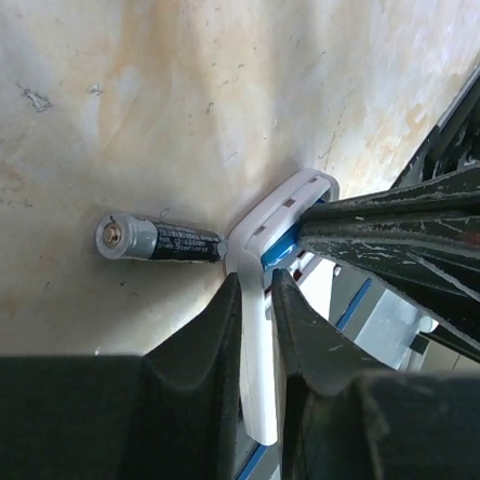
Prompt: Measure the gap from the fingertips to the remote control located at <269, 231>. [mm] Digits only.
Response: 16

